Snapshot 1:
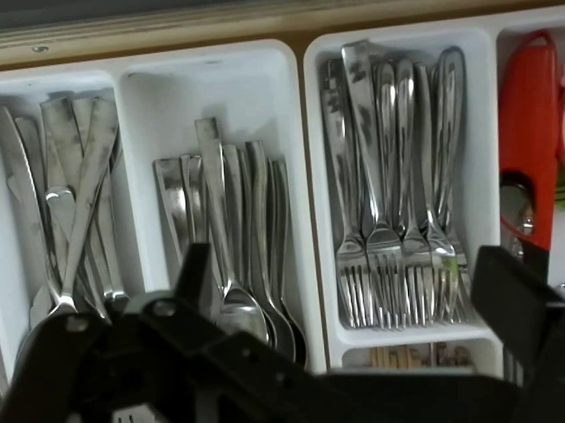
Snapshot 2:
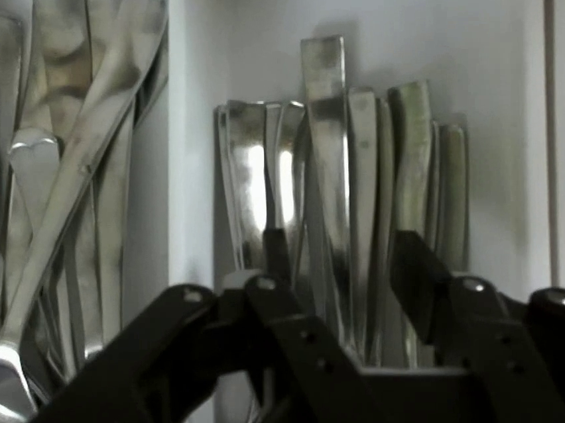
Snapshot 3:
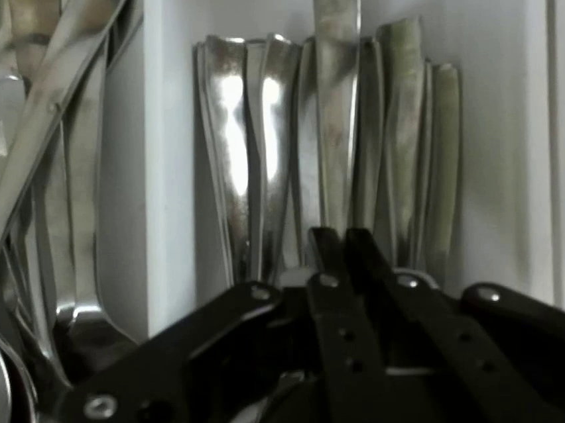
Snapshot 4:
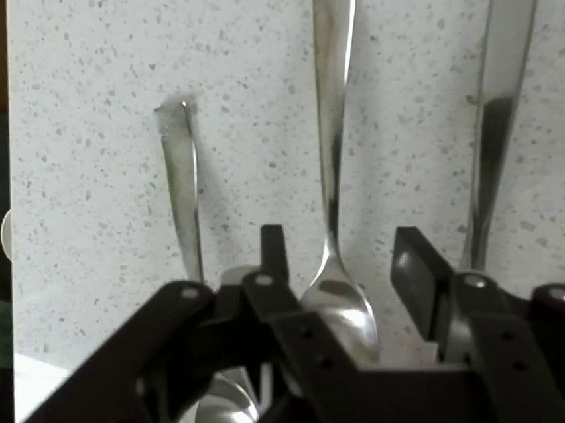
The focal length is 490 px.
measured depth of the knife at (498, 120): 19 centimetres
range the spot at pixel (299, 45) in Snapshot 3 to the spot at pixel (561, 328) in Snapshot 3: 13 centimetres
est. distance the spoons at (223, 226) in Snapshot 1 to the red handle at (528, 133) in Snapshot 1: 22 centimetres
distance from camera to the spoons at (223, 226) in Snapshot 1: 38 centimetres
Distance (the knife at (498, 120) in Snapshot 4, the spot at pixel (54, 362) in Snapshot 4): 26 centimetres
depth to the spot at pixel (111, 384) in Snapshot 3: 9 centimetres
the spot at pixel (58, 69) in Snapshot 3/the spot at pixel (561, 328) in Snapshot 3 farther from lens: The spot at pixel (58, 69) in Snapshot 3
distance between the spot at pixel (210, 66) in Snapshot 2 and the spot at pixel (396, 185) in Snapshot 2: 9 centimetres
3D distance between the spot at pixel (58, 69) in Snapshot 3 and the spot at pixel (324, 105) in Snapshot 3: 10 centimetres
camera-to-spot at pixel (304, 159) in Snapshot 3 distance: 19 centimetres
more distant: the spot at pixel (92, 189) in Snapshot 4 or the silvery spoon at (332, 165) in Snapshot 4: The spot at pixel (92, 189) in Snapshot 4
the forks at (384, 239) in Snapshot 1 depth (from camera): 37 centimetres
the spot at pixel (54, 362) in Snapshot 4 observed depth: 28 centimetres
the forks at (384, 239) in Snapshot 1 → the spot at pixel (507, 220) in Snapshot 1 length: 9 centimetres
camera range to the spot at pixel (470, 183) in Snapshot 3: 18 centimetres
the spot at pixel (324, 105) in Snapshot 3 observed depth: 18 centimetres
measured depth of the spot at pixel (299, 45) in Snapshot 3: 19 centimetres
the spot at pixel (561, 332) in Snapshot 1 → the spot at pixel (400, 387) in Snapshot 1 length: 4 centimetres
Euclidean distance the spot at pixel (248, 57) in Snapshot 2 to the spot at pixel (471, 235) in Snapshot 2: 12 centimetres
